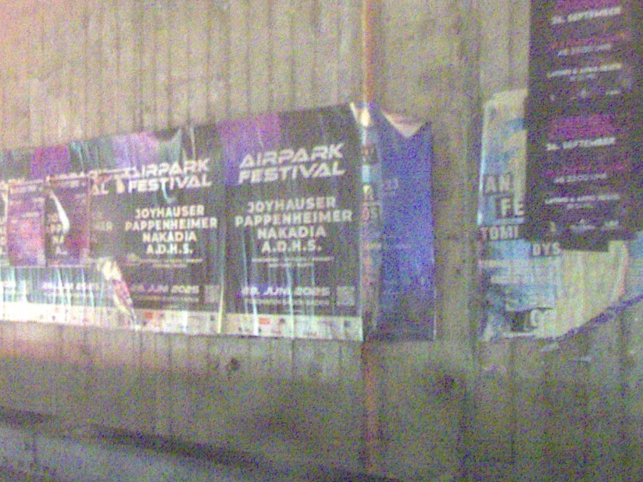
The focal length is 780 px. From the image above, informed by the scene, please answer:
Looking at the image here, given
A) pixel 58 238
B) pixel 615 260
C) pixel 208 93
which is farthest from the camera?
pixel 58 238

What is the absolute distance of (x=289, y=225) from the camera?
297 cm

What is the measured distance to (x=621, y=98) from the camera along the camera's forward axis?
251 cm

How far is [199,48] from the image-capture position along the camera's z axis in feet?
10.5

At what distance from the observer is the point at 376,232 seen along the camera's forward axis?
2845mm

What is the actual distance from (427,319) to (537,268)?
384mm

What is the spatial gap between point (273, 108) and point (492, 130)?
807 millimetres

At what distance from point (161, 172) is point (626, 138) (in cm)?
172

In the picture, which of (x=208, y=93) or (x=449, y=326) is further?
(x=208, y=93)

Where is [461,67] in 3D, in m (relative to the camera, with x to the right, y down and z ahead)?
(0.45, -0.56, 2.76)

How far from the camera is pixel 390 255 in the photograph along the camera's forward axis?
2.86 m

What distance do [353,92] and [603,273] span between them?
99cm

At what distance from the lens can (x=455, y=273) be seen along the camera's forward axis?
2748 mm

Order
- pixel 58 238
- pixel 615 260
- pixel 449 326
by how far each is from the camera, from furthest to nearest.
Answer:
pixel 58 238 > pixel 449 326 > pixel 615 260

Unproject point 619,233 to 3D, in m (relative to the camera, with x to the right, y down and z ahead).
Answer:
(0.83, -0.02, 2.48)

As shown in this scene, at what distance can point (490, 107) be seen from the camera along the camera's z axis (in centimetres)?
267

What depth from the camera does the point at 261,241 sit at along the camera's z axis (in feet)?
9.96

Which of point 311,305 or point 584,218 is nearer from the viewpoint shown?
point 584,218

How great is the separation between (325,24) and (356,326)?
1.07m

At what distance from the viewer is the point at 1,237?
3663 millimetres

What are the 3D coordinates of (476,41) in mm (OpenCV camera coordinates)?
(486, -636, 2730)

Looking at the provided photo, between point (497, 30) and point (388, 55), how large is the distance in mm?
372

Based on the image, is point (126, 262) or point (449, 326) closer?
point (449, 326)
